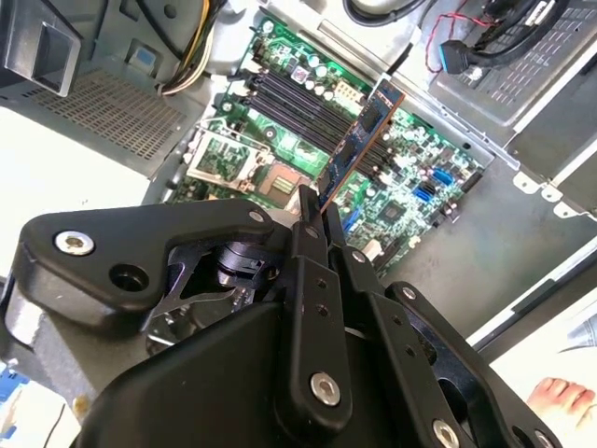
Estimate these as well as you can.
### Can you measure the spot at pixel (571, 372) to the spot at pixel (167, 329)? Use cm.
94.5 cm

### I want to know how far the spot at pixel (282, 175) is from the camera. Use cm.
35.2 cm

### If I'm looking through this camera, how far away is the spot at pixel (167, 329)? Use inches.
11.0 in

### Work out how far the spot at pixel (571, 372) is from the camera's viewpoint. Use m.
0.831 m

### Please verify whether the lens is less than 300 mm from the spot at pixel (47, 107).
yep

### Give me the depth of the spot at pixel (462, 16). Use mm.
286 mm

